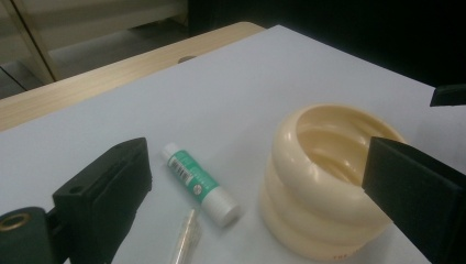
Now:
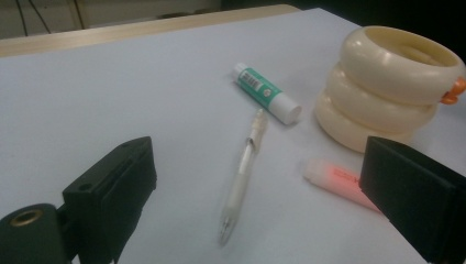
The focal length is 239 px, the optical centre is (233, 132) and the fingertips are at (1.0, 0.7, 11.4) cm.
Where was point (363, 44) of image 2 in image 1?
[293, 140]
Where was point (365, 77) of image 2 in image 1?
[299, 195]
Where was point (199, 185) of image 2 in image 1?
out of view
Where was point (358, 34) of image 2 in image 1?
[292, 121]
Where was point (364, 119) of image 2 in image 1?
[307, 234]
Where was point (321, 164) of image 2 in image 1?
out of view
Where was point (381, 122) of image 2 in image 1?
[326, 240]
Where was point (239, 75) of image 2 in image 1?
[167, 162]
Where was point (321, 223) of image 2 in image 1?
out of view
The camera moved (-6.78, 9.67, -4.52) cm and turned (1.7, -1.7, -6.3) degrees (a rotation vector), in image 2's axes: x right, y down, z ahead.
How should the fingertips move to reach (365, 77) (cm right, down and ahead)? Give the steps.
In image 1: (299, 195)
Lens distortion: small
Corrected for the turn = (299, 195) rotated by (-1.7, 1.7, 6.3) degrees = (299, 211)
Parallax in y = 211 - 77 = 134 px
Pixels from centre = 211 - 132 = 79 px
Depth = (focal length × move down - pixels from centre × move ahead) / parallax = (239 × 9.67 - 79 × (-4.52)) / 134 = (2311.13 - (-357.08)) / 134 = 2668.21 / 134 = 19.9 cm
Right of the camera = (x - centre x) × depth / focal length = (365 - 233) × 19.9 / 239 = 11.0 cm
Down from the camera = (y - centre y) × depth / focal length = (77 - 132) × 19.9 / 239 = -4.6 cm
Offset = (right, down, depth) - fingertips = (11.0, -4.6, 19.9) - (1.0, 0.7, 11.4) = (10.0, -5.3, 8.5) cm
Would the fingertips close on that exact spot? no
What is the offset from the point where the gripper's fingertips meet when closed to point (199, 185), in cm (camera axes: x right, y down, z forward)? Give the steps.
In image 1: out of view, so can't triangulate
Estimated depth ≈ 19.2 cm
Right of the camera = (x - centre x) × depth / focal length = (199 - 233) × 19.2 / 239 = -2.7 cm
Down from the camera = (y - centre y) × depth / focal length = (185 - 132) × 19.2 / 239 = 4.3 cm
Offset = (right, down, depth) - fingertips = (-2.7, 4.3, 19.2) - (1.0, 0.7, 11.4) = (-3.7, 3.6, 7.8) cm
Would the fingertips close on that exact spot? no
